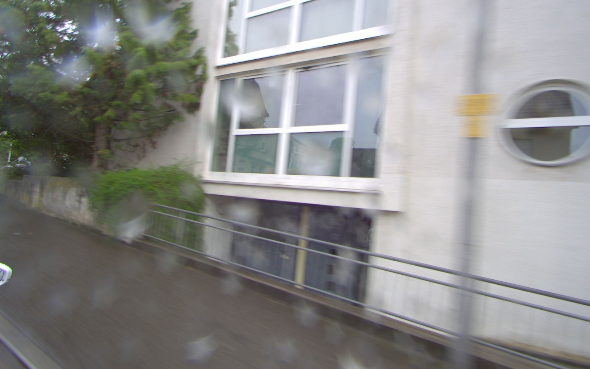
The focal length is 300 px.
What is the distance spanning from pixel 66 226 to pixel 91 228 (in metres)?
0.93

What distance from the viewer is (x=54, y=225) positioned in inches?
284

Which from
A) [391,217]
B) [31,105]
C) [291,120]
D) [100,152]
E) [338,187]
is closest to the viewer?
[391,217]

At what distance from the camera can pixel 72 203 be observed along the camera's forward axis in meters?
7.50

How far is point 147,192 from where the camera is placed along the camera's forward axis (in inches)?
235

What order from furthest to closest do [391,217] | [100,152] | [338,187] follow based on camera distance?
[100,152], [338,187], [391,217]

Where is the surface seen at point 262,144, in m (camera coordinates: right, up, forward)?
(-0.74, 1.03, 6.68)

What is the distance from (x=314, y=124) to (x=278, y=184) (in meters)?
1.41

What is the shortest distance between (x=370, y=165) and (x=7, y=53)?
8019 mm

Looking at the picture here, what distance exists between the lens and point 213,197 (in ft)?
24.9

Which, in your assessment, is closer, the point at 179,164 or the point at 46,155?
the point at 179,164

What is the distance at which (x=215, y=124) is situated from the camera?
7.50m

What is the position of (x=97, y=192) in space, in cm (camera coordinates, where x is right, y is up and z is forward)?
(-409, 1, 625)

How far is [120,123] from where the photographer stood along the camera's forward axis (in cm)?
822

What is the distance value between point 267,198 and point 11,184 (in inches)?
394

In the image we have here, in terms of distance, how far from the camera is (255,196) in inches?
259

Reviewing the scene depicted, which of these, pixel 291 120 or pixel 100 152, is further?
pixel 100 152

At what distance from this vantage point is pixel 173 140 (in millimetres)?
8248

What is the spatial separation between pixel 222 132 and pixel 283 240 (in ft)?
11.6

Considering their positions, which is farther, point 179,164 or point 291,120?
point 179,164

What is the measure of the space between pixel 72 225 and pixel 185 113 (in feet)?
12.5

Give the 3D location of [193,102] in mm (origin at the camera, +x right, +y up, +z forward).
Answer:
(-2517, 2127, 7406)

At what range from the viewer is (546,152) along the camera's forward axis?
5.44 m
